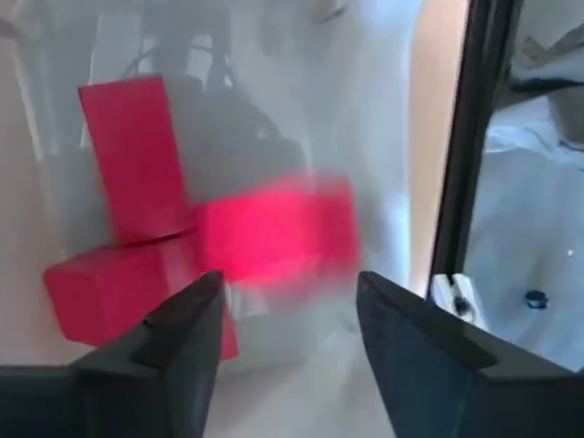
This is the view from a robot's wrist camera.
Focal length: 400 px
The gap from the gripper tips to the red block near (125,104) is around 9.5 centimetres.
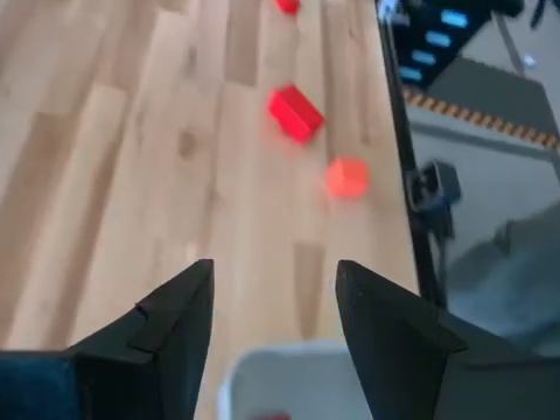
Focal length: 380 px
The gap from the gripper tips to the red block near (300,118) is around 32.9 centimetres.
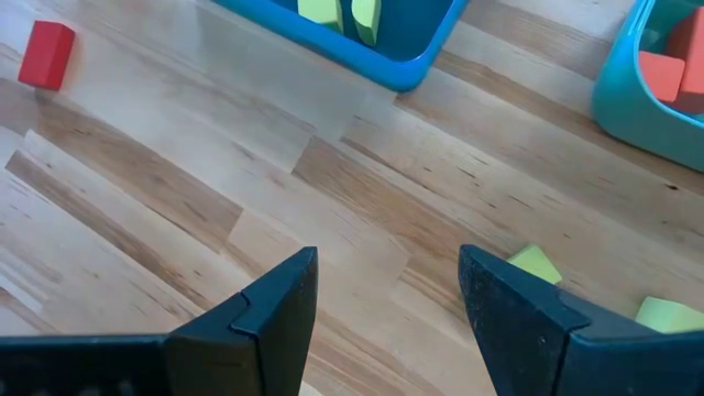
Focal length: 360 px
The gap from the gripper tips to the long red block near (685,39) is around 27.7 centimetres.
